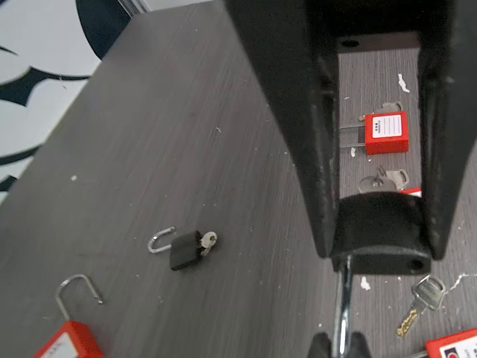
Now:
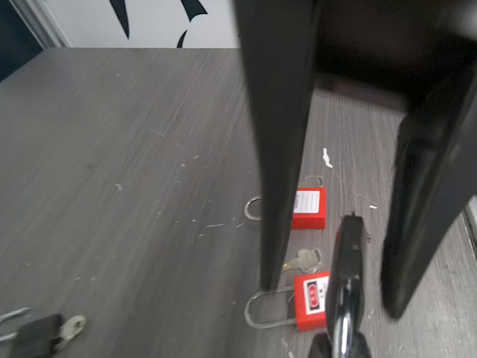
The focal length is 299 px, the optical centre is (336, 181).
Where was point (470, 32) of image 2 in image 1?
moved
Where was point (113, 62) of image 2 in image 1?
[189, 18]
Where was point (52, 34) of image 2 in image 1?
[135, 1]
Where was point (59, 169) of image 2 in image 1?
[168, 119]
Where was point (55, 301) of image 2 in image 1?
[191, 221]
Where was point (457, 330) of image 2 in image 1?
out of view
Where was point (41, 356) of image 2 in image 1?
[192, 260]
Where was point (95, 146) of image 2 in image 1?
[191, 96]
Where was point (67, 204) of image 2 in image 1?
[181, 147]
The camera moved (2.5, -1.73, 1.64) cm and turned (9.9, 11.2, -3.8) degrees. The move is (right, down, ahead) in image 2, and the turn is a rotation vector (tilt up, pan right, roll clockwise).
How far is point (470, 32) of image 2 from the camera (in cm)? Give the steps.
Match in image 1: it moved, so can't triangulate
Estimated depth ≈ 7.2 cm
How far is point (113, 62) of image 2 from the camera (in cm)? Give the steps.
Match in image 1: (189, 18)
Lens distortion: small, but non-square pixels can throw off triangulation
Estimated depth ≈ 54.6 cm
